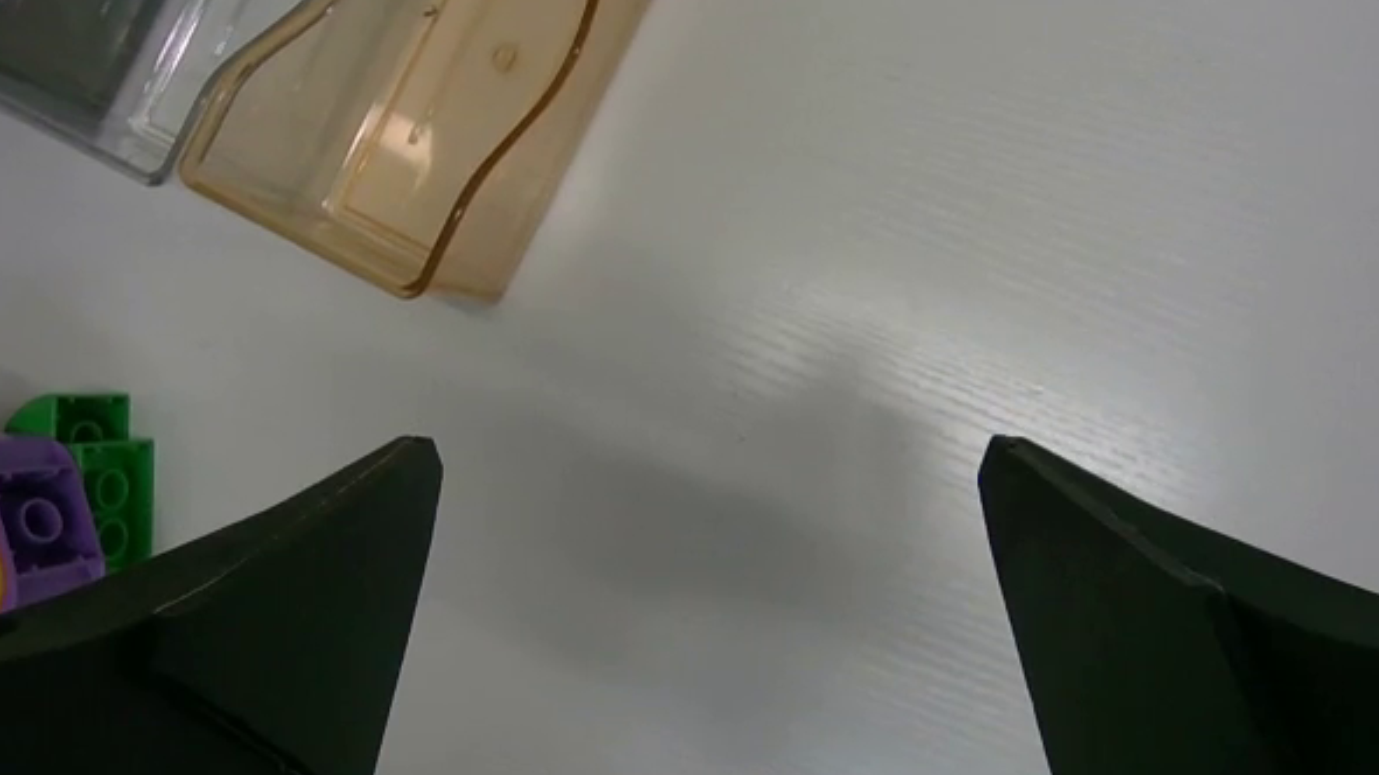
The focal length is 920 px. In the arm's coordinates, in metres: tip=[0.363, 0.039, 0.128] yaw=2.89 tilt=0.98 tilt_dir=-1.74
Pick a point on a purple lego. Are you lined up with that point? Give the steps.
Purple lego: at (45, 531)
Spot straight below the gripper: (767, 448)
Offset right in the image: about -0.207 m
Offset up in the image: about -0.022 m
Image right, in the arm's axes = (cos(yaw), sin(yaw)) = (cos(2.89), sin(2.89)) = (-0.969, 0.249)
Image up, in the arm's axes = (-sin(yaw), cos(yaw)) = (-0.249, -0.969)
Move = offset right * image right + offset up * image up = -0.207 * (-0.969, 0.249) + (-0.022) * (-0.249, -0.969) = (0.206, -0.030) m
Target = tip + move = (0.363, 0.039) + (0.206, -0.030) = (0.569, 0.009) m
Length of the move = sqrt(0.206^2 + (-0.030)^2) = 0.208 m
Lined up (within 0.02 m)? 0.208 >= 0.02, so no
